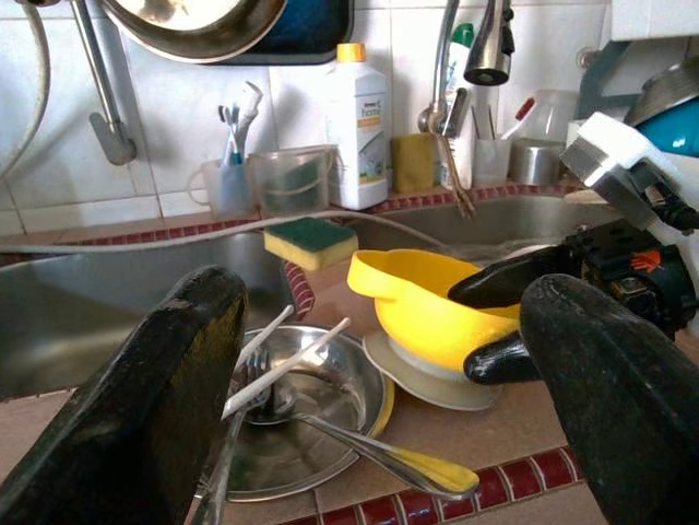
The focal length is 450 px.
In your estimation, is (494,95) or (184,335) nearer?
(184,335)

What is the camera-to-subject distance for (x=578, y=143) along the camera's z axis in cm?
20.0

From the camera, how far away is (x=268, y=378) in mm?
259

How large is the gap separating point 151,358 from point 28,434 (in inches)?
11.25

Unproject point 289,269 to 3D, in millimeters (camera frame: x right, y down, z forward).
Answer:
(-69, 11, 486)

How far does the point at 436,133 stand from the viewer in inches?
26.81

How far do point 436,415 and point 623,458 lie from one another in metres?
0.213

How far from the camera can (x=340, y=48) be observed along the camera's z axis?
1.917ft

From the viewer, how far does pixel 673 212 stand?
6.61 inches

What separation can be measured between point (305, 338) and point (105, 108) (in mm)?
456

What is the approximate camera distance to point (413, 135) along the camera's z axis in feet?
2.271

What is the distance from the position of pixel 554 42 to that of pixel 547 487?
0.718 meters

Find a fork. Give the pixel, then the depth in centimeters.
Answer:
(253, 374), 28.1 centimeters

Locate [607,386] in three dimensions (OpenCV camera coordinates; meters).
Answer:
(0.041, 0.021, 0.071)

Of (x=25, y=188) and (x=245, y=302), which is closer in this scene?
(x=245, y=302)

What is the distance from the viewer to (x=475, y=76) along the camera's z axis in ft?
1.606

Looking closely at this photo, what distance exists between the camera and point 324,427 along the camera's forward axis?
236mm

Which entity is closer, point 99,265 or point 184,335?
point 184,335
